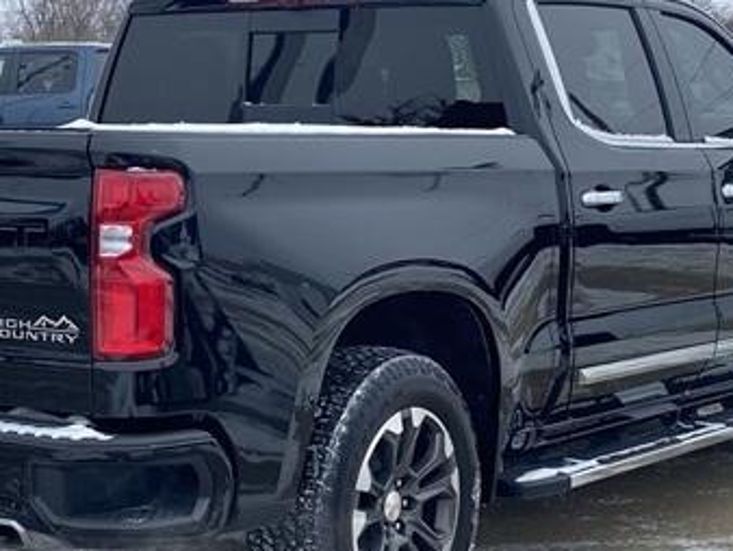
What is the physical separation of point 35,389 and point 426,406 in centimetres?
126

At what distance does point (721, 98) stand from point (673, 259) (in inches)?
35.9

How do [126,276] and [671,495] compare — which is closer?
[126,276]

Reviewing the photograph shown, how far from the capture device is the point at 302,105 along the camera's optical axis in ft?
19.7

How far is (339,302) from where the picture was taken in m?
4.74

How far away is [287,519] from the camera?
15.4 feet

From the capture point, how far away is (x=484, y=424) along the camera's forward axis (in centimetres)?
550

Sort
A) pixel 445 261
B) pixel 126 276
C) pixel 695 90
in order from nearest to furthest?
1. pixel 126 276
2. pixel 445 261
3. pixel 695 90

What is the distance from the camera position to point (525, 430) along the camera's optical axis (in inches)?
222

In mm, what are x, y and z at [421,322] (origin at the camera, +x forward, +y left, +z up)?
(5422, -169, -143)

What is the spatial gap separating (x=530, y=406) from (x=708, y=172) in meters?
1.33

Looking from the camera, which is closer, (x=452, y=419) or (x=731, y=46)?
(x=452, y=419)

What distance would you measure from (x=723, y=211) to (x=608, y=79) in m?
0.71

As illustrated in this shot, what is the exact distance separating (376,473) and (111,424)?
98 centimetres

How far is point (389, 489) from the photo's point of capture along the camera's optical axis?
16.5 ft

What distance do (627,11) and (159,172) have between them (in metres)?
2.64

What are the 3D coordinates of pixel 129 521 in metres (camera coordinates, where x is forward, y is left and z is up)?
(4.29, 0.58, -0.60)

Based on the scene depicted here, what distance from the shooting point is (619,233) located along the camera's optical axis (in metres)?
5.87

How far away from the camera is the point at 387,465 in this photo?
5026 mm

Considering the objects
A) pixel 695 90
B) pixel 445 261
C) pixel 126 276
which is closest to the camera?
pixel 126 276

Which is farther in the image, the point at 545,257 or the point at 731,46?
the point at 731,46

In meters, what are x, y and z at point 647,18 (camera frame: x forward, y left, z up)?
(6.47, -1.02, 0.93)

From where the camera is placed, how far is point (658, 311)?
20.1 ft
